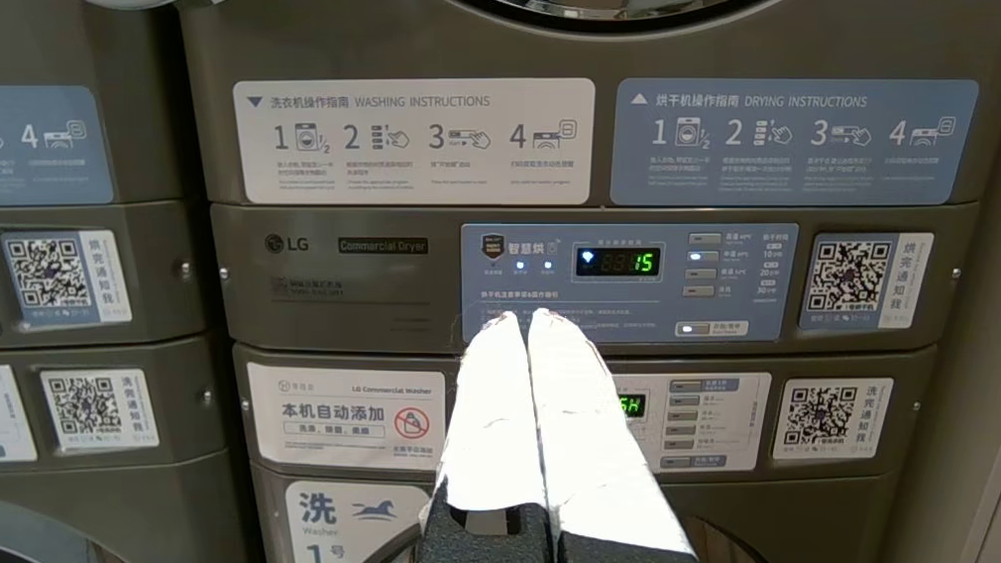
the QR label @ x=97, y=397 grasp width - 4 inches
